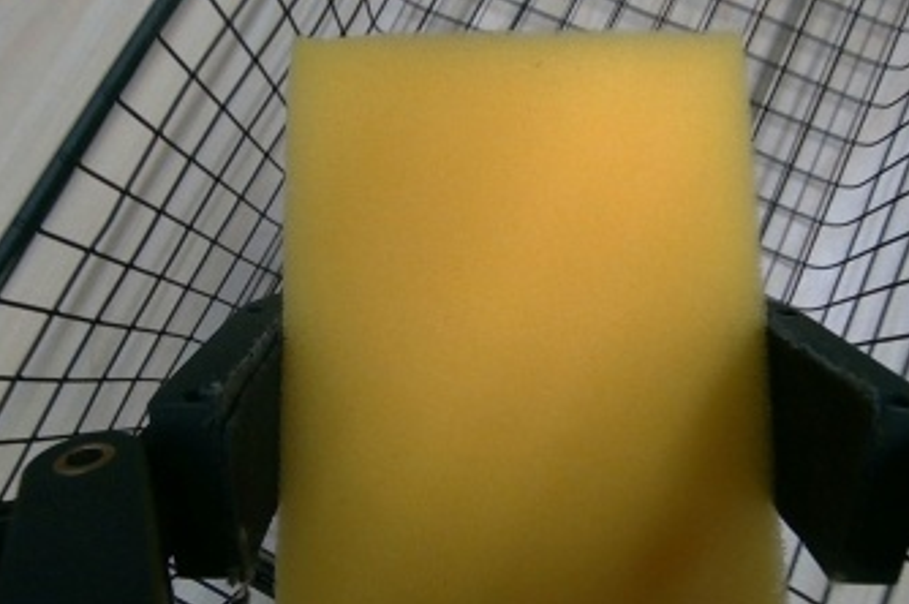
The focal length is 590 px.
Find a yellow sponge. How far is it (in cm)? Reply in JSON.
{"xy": [526, 417], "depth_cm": 8.0}
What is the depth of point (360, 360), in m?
0.081
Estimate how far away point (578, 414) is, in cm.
8.0
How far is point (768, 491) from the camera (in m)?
0.081
